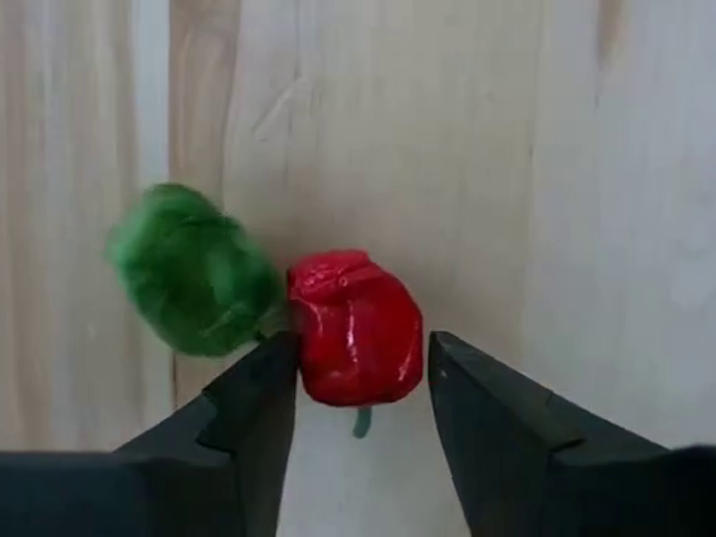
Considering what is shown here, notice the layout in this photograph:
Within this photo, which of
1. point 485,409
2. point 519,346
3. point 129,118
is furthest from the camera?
point 519,346

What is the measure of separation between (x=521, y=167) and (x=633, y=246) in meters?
0.039

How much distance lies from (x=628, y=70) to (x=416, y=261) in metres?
0.074

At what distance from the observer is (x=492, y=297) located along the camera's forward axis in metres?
0.126

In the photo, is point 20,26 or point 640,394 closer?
point 20,26

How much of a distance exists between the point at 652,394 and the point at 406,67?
113 millimetres

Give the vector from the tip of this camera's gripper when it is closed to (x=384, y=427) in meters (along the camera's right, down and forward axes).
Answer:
(0.004, 0.020, 0.014)

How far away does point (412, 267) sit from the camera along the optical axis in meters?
0.120

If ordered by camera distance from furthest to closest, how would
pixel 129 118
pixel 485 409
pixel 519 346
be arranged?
pixel 519 346 → pixel 129 118 → pixel 485 409

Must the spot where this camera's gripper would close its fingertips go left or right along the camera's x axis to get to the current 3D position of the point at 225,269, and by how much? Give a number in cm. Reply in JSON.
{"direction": "left", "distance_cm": 2.8}

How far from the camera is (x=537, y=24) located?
121mm

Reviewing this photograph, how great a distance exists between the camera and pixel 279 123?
109 millimetres

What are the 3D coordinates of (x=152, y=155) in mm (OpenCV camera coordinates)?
(-45, -25, 103)

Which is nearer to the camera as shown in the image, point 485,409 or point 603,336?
point 485,409

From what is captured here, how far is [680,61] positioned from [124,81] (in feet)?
0.454

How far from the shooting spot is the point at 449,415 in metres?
0.092

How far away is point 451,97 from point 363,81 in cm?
2.2

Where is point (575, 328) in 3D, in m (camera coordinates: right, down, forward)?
(0.058, 0.016, 0.133)

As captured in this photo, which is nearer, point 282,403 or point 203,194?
point 282,403

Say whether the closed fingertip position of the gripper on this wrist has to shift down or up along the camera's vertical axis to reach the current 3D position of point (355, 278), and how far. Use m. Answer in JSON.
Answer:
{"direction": "up", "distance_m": 0.018}

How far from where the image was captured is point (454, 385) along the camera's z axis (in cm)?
8.9

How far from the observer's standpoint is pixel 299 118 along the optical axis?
0.110m

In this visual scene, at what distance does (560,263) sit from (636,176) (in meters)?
0.031

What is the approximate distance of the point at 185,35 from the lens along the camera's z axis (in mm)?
102

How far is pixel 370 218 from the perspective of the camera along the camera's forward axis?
117 mm

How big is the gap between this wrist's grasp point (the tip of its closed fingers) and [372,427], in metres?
0.024

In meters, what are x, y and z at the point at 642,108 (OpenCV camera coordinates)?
(0.074, -0.042, 0.130)
